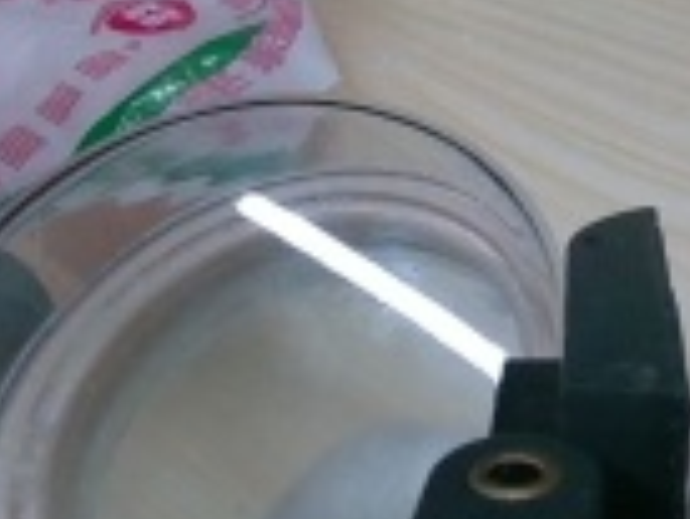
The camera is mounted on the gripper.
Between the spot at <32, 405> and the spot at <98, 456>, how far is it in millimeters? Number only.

10

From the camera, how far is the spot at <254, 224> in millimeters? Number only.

151

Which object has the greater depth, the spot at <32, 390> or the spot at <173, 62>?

spot at <173, 62>

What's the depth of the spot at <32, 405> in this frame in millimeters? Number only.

140

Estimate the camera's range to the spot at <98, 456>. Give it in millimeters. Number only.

141

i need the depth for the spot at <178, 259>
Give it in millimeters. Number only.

151

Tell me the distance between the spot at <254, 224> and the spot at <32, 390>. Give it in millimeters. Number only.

33

